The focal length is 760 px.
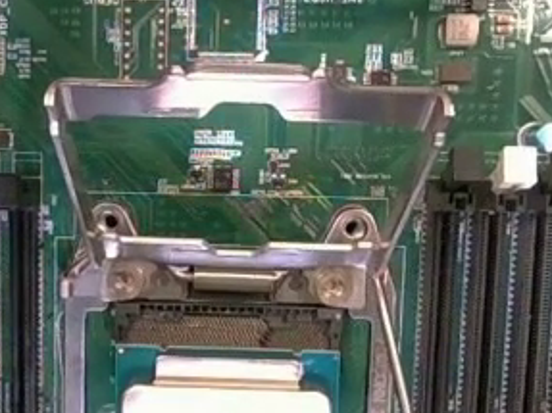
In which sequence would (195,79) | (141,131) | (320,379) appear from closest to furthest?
1. (195,79)
2. (320,379)
3. (141,131)

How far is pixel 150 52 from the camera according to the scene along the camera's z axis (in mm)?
172

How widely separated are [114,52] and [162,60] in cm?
1.1

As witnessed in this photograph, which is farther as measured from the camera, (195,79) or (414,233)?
(414,233)

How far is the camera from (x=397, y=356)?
0.552 ft

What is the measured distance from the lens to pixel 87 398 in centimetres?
17.3

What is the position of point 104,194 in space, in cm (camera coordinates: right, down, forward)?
(-4.0, -0.3, 17.3)

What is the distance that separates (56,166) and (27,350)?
0.145 feet

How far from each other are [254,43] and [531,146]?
6.2 cm

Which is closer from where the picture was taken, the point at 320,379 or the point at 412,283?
the point at 320,379

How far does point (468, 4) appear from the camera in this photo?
6.96 inches

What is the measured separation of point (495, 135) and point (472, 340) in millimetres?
47

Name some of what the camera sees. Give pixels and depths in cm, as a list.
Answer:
- green motherboard [70,22]: 17.0 cm

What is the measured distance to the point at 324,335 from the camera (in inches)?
6.80

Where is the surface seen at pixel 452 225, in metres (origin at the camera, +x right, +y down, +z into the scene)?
(0.038, 0.004, 0.175)

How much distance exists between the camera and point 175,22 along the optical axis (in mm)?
172

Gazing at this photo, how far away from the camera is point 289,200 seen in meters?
0.176

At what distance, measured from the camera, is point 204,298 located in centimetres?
17.1
